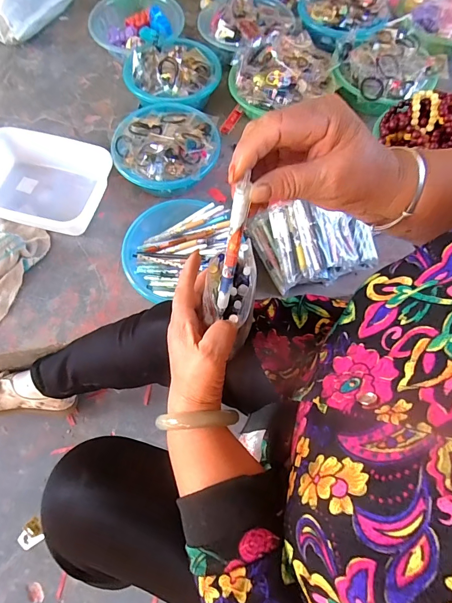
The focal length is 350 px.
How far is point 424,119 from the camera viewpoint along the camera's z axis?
2.518 feet

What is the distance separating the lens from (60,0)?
1.02 metres

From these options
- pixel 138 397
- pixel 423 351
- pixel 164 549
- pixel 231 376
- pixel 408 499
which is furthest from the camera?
pixel 138 397

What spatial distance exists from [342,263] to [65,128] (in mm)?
740

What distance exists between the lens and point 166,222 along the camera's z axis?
0.73 meters

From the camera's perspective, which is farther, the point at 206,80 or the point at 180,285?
the point at 206,80

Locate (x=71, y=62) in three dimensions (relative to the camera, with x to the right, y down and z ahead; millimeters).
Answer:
(-440, -656, 973)

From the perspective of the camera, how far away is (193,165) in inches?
28.58

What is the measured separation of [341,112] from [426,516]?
23.2 centimetres

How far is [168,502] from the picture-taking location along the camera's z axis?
32.7 centimetres

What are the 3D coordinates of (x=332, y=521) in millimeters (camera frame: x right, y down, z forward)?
(60, 130, 207)

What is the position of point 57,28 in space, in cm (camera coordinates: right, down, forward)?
(-51.1, -80.5, 104.4)

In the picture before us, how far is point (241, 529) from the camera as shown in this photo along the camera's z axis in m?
0.26

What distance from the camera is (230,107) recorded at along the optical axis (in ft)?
3.17

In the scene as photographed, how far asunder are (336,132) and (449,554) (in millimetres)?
235

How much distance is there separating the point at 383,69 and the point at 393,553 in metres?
0.99

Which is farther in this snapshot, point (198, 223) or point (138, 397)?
point (138, 397)

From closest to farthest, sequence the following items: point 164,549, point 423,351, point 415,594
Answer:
point 415,594 → point 423,351 → point 164,549

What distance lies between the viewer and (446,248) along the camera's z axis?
0.25 metres

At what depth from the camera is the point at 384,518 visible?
0.621 ft

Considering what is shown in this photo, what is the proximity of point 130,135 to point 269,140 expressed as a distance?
62.9 cm

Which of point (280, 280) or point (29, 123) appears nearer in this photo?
point (280, 280)

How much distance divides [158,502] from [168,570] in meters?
0.06
